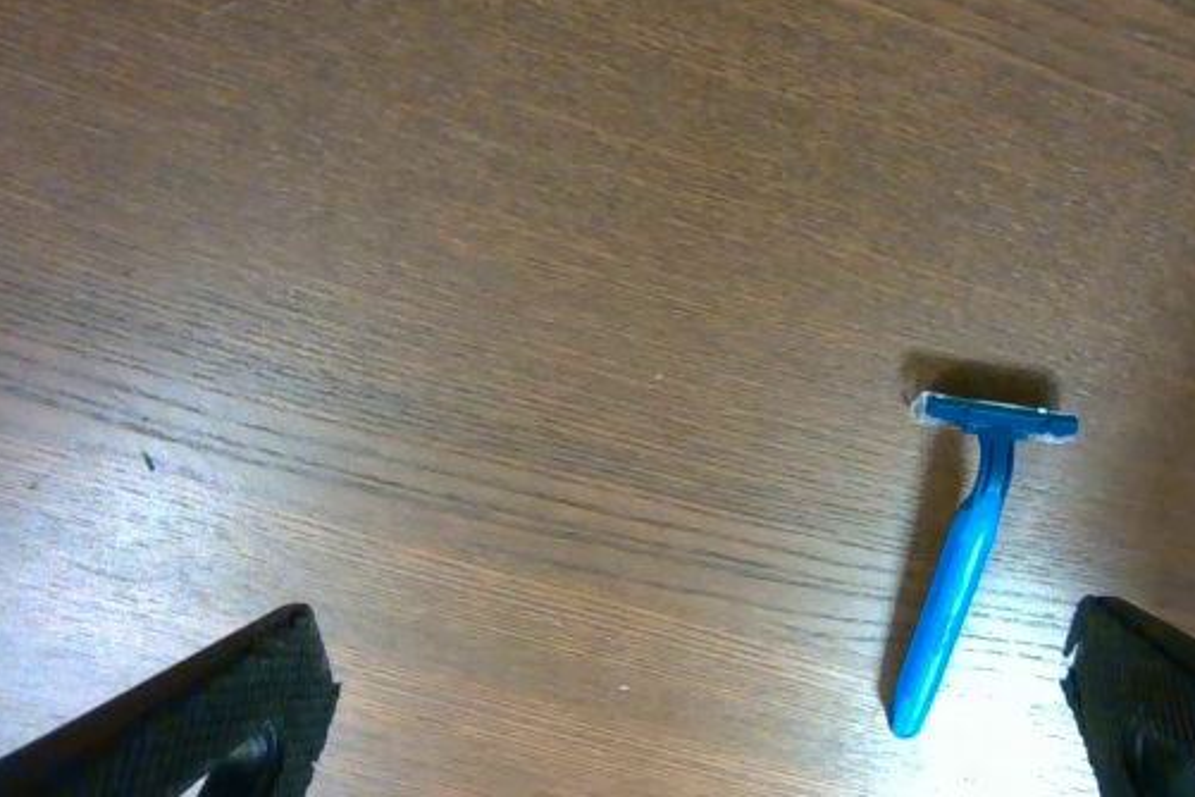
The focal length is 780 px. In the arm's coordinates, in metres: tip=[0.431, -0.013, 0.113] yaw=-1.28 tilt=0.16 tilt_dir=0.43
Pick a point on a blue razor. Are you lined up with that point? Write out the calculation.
Blue razor: at (1000, 423)
Where the gripper would land: (715, 361)
Gap right in the image ≈ 0.075 m
Gap up in the image ≈ -0.013 m
Image right, in the arm's axes = (cos(yaw), sin(yaw)) = (cos(-1.28), sin(-1.28)) = (0.287, -0.958)
Image up, in the arm's axes = (-sin(yaw), cos(yaw)) = (0.958, 0.287)
Move = gap right · image right + gap up · image up = 0.075 · (0.287, -0.958) + (-0.013) · (0.958, 0.287) = (0.009, -0.076) m
Goal = tip + move = (0.431, -0.013) + (0.009, -0.076) = (0.440, -0.089) m
Distance to move = √(0.009² + (-0.076)²) = 0.077 m
Lined up (within 0.02 m)? 0.077 ≥ 0.02, so no
